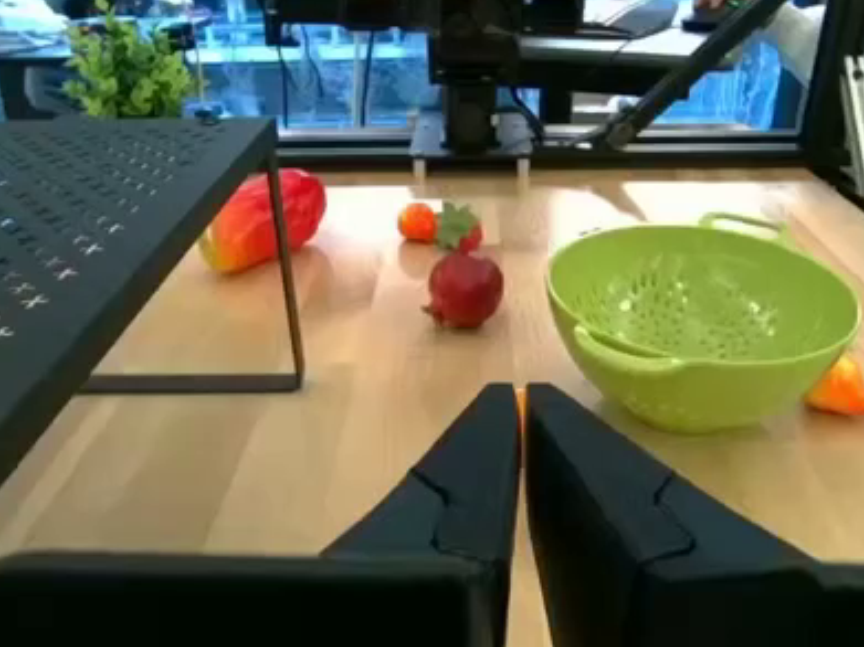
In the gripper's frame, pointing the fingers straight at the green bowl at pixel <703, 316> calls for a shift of 0.129 m to the right and 0.092 m down.
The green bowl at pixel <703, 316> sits 0.310 m from the gripper's fingertips.
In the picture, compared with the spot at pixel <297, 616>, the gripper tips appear higher.
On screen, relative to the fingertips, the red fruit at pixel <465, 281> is higher.
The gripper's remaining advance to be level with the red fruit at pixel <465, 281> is 0.327 m.
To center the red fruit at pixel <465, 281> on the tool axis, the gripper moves 0.001 m to the left and 0.093 m down.
